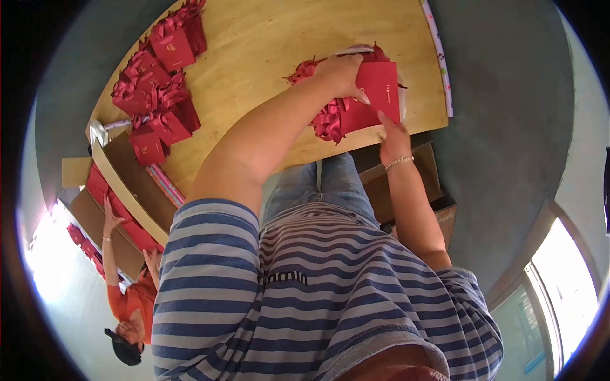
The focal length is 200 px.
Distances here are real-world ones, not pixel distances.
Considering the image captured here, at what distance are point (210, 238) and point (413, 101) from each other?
70.8cm

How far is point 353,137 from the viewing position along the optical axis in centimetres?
67.9

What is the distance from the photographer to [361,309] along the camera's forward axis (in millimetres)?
141

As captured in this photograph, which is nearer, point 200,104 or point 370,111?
point 370,111

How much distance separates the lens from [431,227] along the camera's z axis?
32.5cm

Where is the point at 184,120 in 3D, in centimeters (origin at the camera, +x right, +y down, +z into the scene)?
(-47.2, -23.9, 51.3)

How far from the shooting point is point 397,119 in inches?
15.31

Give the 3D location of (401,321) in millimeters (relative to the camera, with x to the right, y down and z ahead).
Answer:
(65, 108, 125)

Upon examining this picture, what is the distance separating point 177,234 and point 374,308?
181mm

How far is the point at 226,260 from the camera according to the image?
133 millimetres

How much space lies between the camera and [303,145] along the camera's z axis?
0.677 metres

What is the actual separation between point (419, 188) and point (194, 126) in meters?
0.718

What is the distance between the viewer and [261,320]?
12.3 centimetres

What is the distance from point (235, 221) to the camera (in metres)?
0.159

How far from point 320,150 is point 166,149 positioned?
0.656 meters

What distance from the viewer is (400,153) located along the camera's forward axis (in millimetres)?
336

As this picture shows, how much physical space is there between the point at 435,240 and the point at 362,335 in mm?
275

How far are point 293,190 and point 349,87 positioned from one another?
354 millimetres

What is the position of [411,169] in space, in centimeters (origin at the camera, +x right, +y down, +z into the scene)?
(16.4, -4.1, 33.7)
